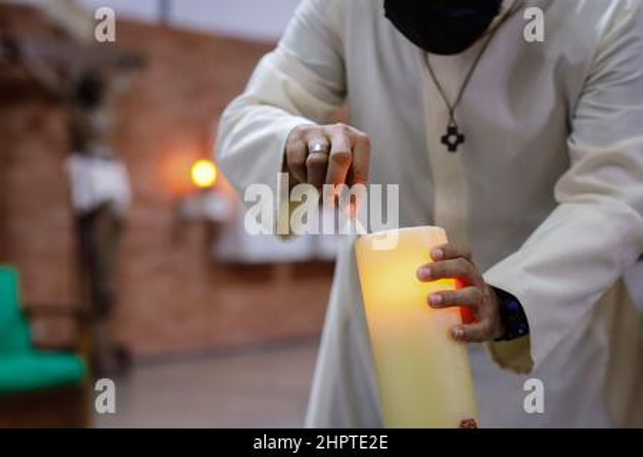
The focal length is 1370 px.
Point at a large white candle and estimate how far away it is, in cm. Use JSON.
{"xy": [413, 333], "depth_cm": 130.2}
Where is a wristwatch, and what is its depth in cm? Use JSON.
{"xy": [512, 316], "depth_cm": 148.7}
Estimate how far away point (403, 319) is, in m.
1.30
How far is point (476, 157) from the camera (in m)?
1.67
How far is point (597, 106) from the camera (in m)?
1.60
